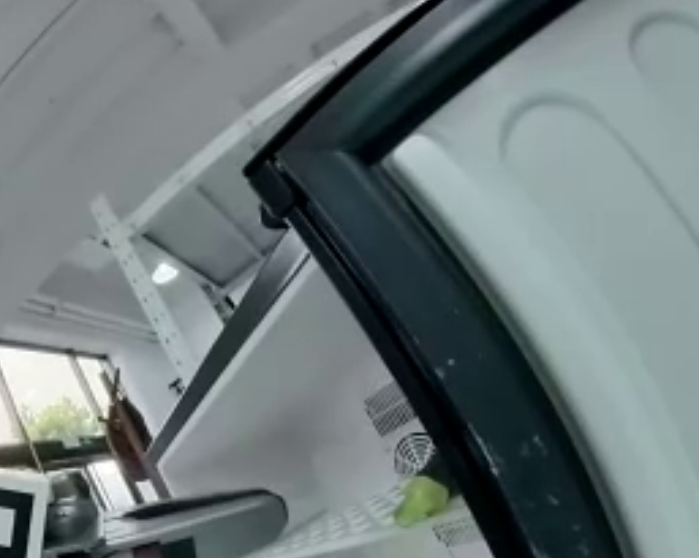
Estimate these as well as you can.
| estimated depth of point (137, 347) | 6.045 metres |
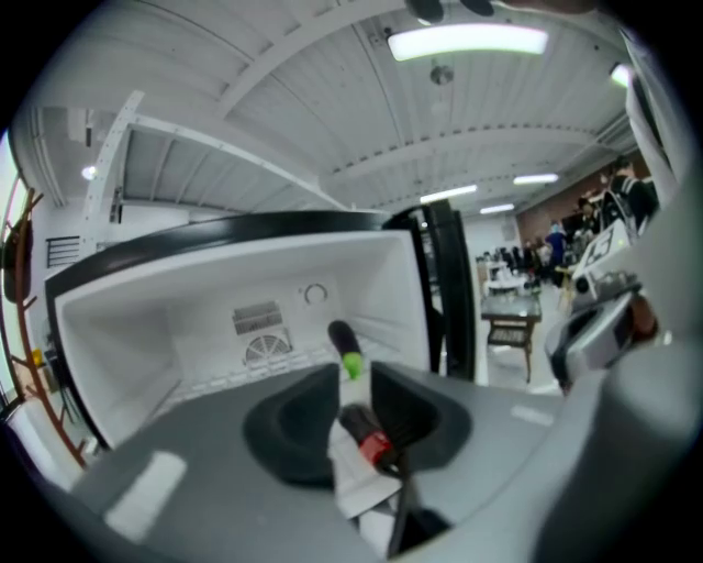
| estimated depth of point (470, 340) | 0.157 metres |
